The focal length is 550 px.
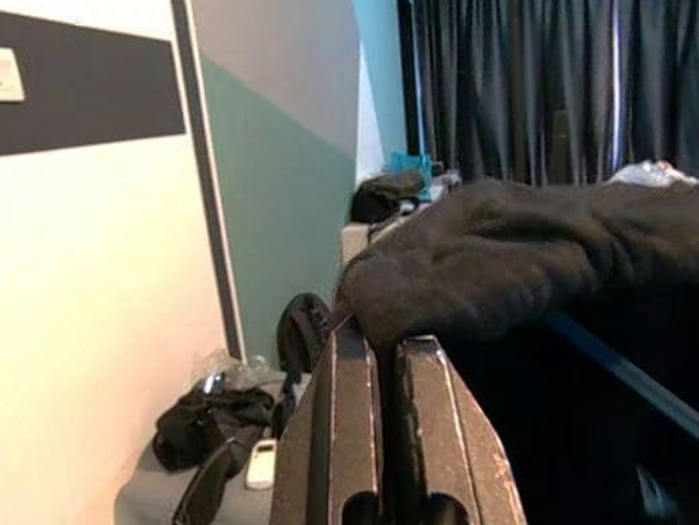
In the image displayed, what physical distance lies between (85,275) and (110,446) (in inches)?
12.16

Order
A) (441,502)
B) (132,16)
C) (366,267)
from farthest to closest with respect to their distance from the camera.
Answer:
(132,16) → (366,267) → (441,502)

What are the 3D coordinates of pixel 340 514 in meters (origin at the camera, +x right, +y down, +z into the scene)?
(-0.001, 0.031, 0.066)

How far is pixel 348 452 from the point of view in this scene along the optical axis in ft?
0.235

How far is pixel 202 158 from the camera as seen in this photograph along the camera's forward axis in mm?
1278

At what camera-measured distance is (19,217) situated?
810 mm

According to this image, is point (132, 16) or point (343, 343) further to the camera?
point (132, 16)

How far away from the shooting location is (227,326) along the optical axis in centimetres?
134.5

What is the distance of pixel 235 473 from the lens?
3.156 ft

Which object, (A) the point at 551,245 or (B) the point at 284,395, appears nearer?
(A) the point at 551,245

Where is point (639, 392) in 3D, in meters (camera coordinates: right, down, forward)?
(0.066, 0.030, 0.126)

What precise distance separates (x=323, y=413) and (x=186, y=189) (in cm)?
120.6

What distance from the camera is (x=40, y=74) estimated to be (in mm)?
863

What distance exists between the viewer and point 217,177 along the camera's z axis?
133.4 centimetres

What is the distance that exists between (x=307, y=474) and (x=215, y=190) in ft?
4.292

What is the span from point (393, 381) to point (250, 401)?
3.347 ft

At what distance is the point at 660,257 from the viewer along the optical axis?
0.393ft

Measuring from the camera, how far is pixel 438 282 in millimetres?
101

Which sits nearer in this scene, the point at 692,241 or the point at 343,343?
the point at 343,343

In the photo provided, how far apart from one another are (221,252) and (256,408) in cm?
44.1

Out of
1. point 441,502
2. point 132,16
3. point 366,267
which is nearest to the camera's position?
point 441,502

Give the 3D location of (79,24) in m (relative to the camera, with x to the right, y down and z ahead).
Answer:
(-0.479, -0.422, 0.950)

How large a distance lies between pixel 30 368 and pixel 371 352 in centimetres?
89.0
